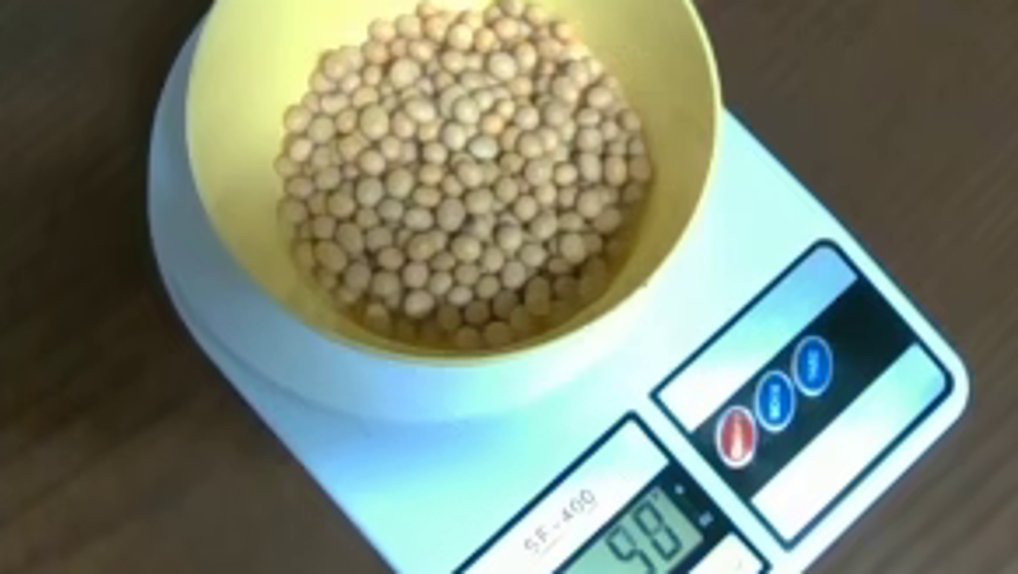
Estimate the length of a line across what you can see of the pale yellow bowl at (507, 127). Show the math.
True size ~ 11.9 cm
Opposite edges: (189, 156), (719, 109)
Size in the image = sqrt((719 - 189)**2 + (156 - 109)**2) = 532 px
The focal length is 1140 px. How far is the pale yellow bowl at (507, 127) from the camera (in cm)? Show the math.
Depth = focal length * true size / size in the image = 1140 * 11.9 / 532 = 25.5 cm
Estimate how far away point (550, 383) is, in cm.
29.0
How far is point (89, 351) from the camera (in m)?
0.32
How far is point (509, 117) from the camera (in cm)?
29.1
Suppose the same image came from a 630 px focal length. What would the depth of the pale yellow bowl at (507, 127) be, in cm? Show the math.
Depth = focal length * true size / size in the image = 630 * 11.9 / 532 = 14.1 cm
